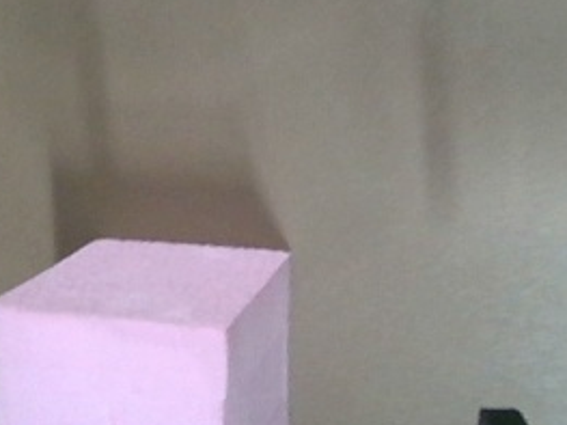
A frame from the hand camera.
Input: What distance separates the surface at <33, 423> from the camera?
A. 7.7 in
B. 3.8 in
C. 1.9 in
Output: A. 7.7 in
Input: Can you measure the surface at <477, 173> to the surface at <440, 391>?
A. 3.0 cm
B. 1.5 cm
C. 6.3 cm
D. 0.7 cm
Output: C. 6.3 cm
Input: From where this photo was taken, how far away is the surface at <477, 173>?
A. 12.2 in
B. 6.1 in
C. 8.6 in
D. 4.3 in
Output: C. 8.6 in
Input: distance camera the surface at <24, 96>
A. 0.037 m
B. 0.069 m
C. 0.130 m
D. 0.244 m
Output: D. 0.244 m
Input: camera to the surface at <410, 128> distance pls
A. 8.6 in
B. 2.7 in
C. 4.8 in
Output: A. 8.6 in
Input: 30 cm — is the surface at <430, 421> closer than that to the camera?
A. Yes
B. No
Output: A. Yes
